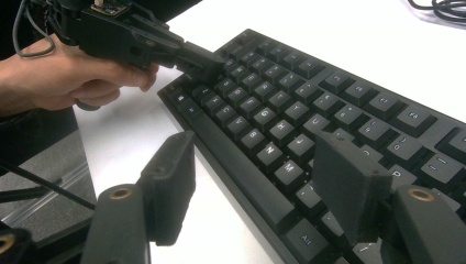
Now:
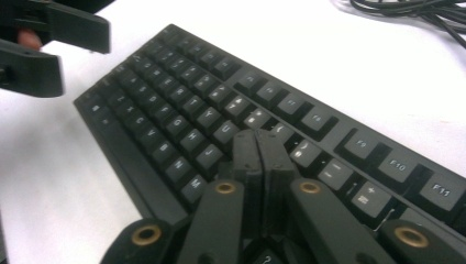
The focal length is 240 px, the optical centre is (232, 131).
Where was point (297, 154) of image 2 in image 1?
[395, 147]
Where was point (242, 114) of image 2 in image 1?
[331, 109]
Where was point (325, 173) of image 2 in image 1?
[430, 166]
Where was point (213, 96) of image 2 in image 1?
[300, 92]
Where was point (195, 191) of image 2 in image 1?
[288, 175]
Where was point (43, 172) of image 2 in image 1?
[129, 151]
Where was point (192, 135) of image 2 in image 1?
[281, 125]
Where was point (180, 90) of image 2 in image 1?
[265, 86]
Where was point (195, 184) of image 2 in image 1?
[288, 168]
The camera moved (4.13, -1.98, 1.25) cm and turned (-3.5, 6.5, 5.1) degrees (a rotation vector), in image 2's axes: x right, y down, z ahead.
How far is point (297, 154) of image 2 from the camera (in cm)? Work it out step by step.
In image 1: (395, 147)
Lens distortion: small
Without the rotation = (395, 147) rotated by (3.5, -6.5, -5.1) degrees = (358, 119)
Shift in x = 358 - 297 = 61 px
Pixels from centre = 358 - 232 = 126 px
Depth = (focal length * move right - pixels from centre * move ahead) / shift = (240 * 4.13 - 126 * 1.25) / 61 = (991.2 - 157.5) / 61 = 833.7 / 61 = 13.7 cm
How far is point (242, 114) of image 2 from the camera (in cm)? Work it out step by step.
In image 1: (331, 109)
Lens distortion: small
Without the rotation = (331, 109) rotated by (3.5, -6.5, -5.1) degrees = (298, 88)
Shift in x = 298 - 242 = 56 px
Pixels from centre = 298 - 232 = 66 px
Depth = (focal length * move right - pixels from centre * move ahead) / shift = (240 * 4.13 - 66 * 1.25) / 56 = (991.2 - 82.5) / 56 = 908.7 / 56 = 16.2 cm
